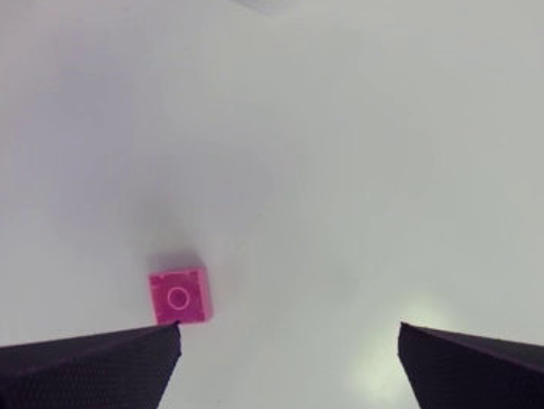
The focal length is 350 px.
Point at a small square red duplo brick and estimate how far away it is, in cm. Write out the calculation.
Location: (177, 288)
Opposite edges: (177, 271), (184, 322)
Size in pixels = sqrt((184 - 177)**2 + (322 - 271)**2) = 51 px
Actual size ~ 3.0 cm
Depth = focal length * actual size / size in pixels = 350 * 3.0 / 51 = 20.6 cm
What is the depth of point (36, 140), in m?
0.21
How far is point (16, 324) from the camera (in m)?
0.21
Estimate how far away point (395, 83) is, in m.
0.22
